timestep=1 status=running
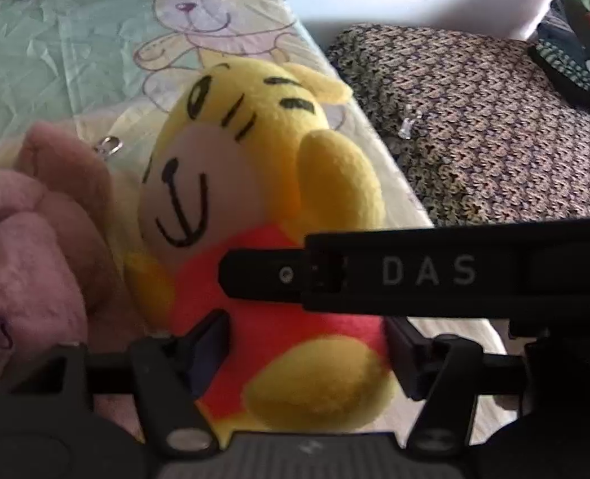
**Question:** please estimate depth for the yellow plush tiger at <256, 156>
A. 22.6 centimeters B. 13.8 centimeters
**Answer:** B

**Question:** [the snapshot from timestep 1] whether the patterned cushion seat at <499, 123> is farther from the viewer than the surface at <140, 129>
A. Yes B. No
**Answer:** A

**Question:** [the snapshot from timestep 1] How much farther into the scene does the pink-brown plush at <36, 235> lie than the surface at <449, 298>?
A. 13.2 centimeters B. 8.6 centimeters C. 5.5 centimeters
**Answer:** C

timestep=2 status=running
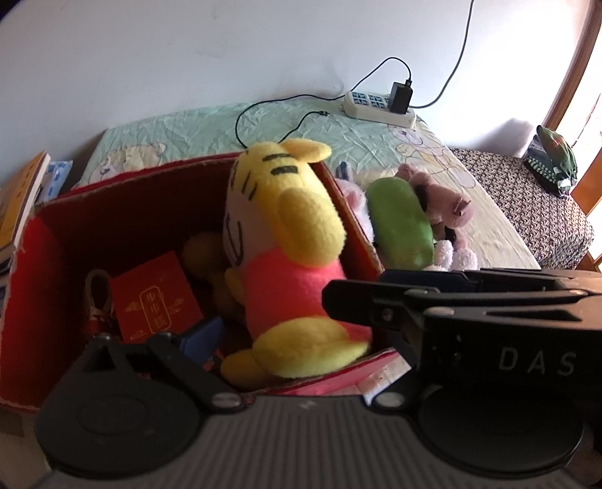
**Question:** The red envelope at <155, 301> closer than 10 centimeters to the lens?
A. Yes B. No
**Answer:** B

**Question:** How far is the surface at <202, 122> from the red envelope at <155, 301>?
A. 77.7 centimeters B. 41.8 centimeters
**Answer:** B

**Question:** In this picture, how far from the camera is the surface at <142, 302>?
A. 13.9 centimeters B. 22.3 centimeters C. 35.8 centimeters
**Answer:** B

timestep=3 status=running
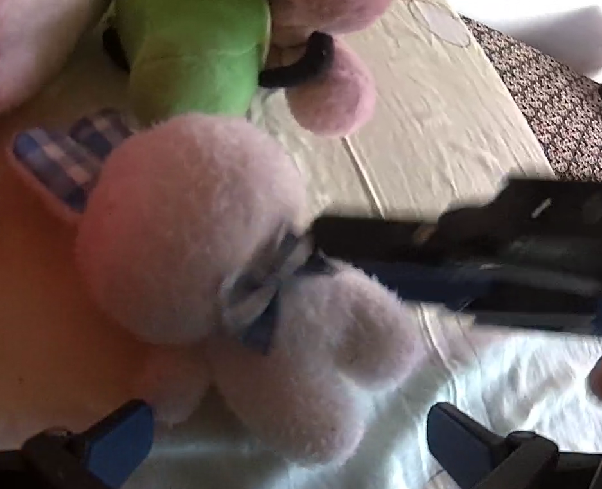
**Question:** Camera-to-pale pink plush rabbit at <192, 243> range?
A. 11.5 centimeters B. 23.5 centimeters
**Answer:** A

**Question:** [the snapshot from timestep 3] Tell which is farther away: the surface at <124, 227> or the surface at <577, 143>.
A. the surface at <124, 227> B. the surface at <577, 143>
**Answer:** B

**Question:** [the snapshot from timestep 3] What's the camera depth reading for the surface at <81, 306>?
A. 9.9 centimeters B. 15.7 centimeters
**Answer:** B

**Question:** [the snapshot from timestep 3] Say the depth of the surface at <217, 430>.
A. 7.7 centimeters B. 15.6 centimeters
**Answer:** B

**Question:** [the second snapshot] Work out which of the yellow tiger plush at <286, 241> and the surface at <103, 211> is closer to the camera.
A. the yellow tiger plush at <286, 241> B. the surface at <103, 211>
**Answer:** A

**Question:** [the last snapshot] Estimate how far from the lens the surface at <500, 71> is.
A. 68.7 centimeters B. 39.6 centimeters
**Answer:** A

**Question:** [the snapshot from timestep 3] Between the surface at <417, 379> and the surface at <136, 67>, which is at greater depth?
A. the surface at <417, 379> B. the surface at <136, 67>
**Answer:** A

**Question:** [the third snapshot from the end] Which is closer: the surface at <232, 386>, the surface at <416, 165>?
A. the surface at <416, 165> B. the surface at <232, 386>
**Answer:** B

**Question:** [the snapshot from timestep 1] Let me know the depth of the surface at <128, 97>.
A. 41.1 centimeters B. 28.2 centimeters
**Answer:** B

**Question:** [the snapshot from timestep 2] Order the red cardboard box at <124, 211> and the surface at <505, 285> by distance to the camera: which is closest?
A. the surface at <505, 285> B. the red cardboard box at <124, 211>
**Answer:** A

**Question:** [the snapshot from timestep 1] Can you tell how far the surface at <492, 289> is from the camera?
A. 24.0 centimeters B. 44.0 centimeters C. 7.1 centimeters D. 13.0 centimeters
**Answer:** C

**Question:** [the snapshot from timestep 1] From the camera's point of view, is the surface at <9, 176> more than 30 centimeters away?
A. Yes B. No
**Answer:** B

